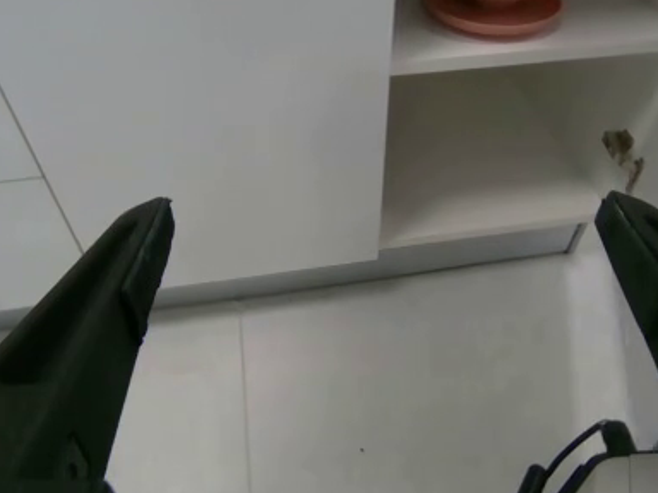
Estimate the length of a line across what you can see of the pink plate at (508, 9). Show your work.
Physical size ≈ 16.1 cm
Edges: (424, 1), (557, 15)
Size in pixels = √((557 - 424)² + (15 - 1)²) = 134 px
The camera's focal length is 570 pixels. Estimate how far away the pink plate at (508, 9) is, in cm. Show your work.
Distance from the camera = focal length · physical size / size in pixels = 570 · 16.1 / 134 = 68.5 cm
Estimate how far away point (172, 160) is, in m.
0.651
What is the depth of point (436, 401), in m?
0.806
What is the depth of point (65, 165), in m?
0.632
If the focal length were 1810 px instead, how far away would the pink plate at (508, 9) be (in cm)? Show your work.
Distance from the camera = focal length · physical size / size in pixels = 1810 · 16.1 / 134 = 217.5 cm
